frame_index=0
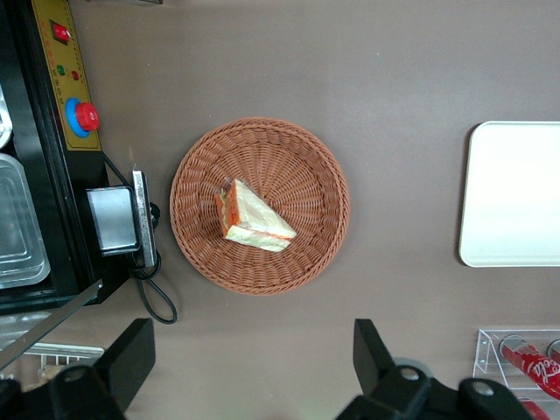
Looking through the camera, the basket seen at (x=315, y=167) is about 0.573 metres away.
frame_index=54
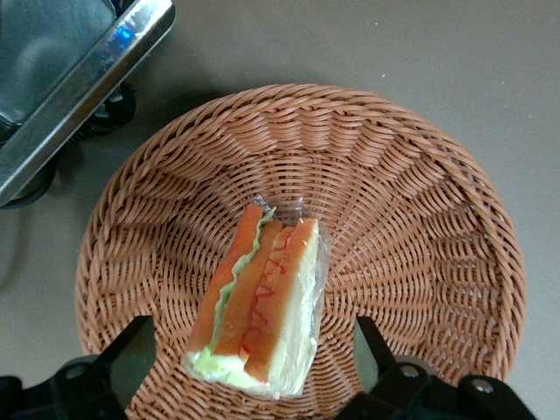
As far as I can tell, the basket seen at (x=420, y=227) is 0.252 metres from the camera.
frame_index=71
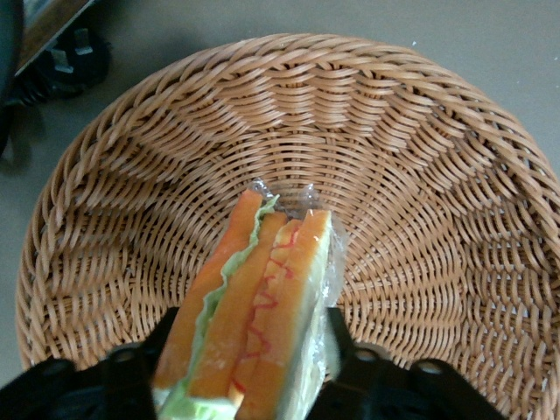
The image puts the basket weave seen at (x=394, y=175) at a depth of 0.203 metres.
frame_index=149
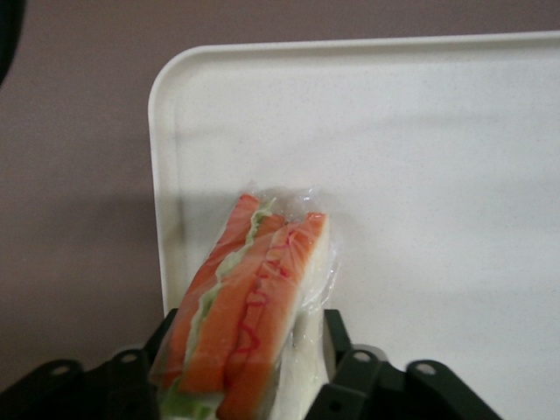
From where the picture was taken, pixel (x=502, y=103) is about 0.182 metres away.
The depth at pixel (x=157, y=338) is 0.128 metres.
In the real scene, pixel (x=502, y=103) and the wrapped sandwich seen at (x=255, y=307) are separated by 0.170 metres, point to point.
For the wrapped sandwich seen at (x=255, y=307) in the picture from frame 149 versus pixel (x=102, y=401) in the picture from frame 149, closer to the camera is pixel (x=102, y=401) in the picture from frame 149.
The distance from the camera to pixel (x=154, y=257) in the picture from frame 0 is 0.542 metres.
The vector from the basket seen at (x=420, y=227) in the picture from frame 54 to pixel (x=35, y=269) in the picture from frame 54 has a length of 0.308 metres.
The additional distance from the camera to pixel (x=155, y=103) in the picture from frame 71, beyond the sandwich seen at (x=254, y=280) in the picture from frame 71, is 0.027 metres.
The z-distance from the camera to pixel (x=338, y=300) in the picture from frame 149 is 0.203 metres.
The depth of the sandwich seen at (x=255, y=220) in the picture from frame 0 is 0.502 metres.
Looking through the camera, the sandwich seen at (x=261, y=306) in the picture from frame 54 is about 0.163 metres away.
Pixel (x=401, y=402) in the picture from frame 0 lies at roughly 0.091 metres from the camera.
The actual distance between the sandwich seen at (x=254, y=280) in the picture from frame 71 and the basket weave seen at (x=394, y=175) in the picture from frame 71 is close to 0.117 metres.
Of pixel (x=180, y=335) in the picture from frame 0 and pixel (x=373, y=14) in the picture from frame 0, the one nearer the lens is pixel (x=373, y=14) in the picture from frame 0.
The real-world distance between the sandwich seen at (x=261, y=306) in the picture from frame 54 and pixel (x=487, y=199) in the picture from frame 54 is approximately 0.152 metres.
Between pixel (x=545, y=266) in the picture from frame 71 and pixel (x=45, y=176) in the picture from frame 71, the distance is 0.294 metres.
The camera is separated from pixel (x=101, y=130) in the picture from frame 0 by 0.577 metres.
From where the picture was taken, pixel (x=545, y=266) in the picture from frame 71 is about 0.171 metres away.
